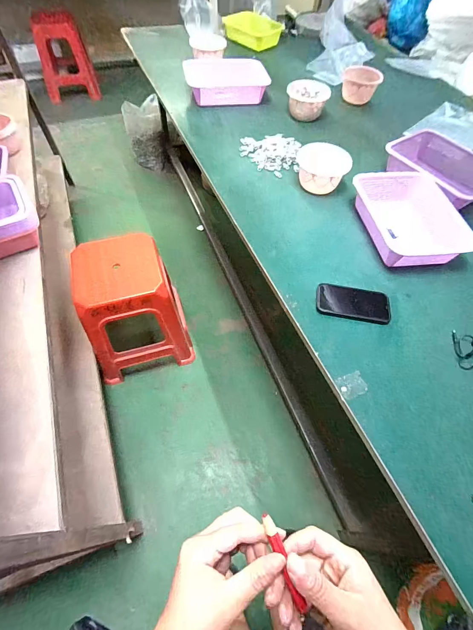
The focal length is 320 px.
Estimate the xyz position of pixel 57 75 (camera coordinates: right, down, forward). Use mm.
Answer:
(-1201, -1603, 2119)

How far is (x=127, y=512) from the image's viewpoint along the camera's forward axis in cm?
102.4

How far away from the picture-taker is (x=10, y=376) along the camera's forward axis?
687 millimetres

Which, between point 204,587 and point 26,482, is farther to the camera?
point 26,482

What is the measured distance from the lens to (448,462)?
0.528 metres

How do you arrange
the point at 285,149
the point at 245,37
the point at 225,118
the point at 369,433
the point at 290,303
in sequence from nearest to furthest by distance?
the point at 369,433 < the point at 290,303 < the point at 285,149 < the point at 225,118 < the point at 245,37

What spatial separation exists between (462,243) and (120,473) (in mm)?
1192

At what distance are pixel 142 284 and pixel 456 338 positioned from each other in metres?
0.834

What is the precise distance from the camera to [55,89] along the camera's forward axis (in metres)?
2.166

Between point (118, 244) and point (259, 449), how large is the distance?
872 millimetres

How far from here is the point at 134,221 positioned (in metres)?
1.679

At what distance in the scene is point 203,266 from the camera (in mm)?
1561

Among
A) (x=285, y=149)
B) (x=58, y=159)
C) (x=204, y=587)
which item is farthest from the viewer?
(x=58, y=159)

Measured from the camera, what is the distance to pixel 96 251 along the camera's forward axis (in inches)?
40.62

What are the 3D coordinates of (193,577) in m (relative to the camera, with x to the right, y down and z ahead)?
(-0.030, 0.182, 0.219)

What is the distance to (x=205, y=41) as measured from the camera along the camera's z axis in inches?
48.85

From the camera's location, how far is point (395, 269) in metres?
0.767

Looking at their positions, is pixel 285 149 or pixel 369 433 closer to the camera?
pixel 369 433

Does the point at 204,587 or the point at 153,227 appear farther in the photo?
the point at 153,227

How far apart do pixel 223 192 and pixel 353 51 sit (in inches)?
41.29

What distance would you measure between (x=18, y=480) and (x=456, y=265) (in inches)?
41.33

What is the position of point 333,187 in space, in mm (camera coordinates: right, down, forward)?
(266, -349, 864)

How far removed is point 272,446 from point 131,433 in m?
0.511
